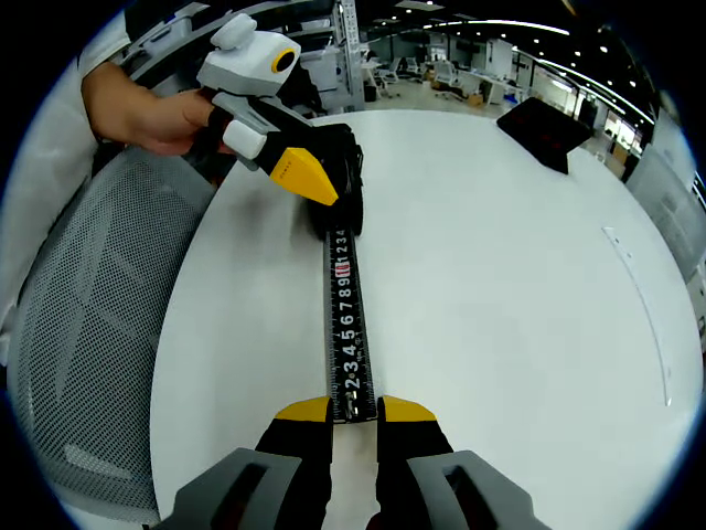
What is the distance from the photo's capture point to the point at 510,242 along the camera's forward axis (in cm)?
18.3

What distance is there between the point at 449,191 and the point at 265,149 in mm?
189

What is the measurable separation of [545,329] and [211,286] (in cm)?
28.5

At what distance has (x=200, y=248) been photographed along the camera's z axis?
0.22 metres

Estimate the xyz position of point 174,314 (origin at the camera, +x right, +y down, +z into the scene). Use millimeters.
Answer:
(-170, 31, 170)

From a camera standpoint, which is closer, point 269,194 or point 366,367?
point 366,367

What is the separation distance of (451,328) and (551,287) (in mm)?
110

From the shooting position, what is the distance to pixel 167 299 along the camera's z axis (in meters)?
0.20

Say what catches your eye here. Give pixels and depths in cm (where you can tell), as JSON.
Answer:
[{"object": "grey mesh chair", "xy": [105, 331]}, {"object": "blade", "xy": [345, 337], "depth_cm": 12.9}, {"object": "case", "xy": [338, 177], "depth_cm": 16.0}]

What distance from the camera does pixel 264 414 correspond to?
123 millimetres

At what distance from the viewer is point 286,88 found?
2.421ft

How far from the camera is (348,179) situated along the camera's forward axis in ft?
0.54

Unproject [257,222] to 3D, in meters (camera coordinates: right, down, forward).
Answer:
(-0.104, -0.062, 0.226)

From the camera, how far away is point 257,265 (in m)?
0.19

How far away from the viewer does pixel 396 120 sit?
37.5 centimetres

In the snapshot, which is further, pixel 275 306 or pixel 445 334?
pixel 275 306

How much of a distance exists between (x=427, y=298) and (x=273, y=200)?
200mm
